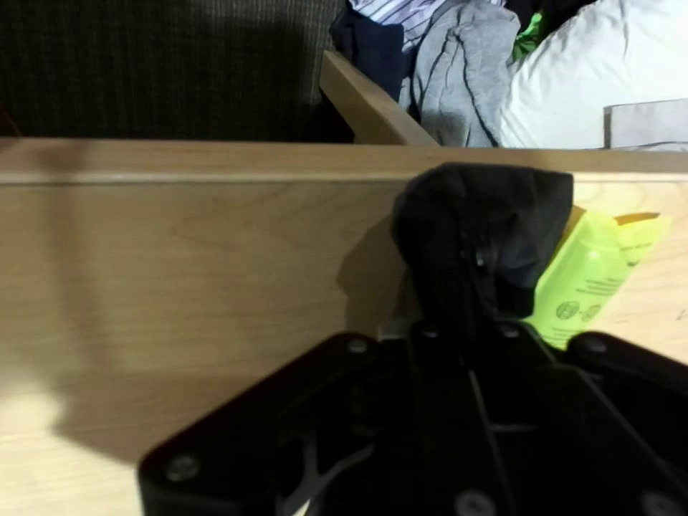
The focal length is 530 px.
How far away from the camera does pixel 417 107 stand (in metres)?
0.82

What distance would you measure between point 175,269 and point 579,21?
0.80 metres

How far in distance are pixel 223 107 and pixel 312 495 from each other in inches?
35.45

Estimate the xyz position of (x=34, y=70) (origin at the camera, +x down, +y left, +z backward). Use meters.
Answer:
(-0.290, 0.479, -0.817)

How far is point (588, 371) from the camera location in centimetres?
11.7

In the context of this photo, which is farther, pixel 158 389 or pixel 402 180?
pixel 158 389

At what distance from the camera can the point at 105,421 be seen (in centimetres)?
20.3

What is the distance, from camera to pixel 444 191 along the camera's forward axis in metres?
0.15

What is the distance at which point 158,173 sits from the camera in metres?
0.15

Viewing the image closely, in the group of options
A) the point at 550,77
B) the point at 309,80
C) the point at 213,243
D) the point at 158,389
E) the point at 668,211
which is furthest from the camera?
the point at 309,80

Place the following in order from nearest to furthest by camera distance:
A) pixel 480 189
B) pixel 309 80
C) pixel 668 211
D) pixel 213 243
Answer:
pixel 480 189
pixel 213 243
pixel 668 211
pixel 309 80

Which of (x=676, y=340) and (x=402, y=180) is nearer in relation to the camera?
(x=402, y=180)

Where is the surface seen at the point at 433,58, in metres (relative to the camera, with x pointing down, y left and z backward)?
(-0.305, -0.137, -0.804)

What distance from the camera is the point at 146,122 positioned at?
0.91 meters

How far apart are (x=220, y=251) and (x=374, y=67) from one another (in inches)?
28.31

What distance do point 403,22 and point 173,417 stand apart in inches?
29.45

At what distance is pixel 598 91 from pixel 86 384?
0.78 metres

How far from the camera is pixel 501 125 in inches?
33.05

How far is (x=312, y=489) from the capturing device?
11.1 centimetres

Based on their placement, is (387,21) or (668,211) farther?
(387,21)

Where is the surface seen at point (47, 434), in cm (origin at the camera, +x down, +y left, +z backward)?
(6.6, 11.1, -19.8)

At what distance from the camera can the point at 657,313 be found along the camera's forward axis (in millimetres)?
273

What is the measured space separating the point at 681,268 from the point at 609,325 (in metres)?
0.04
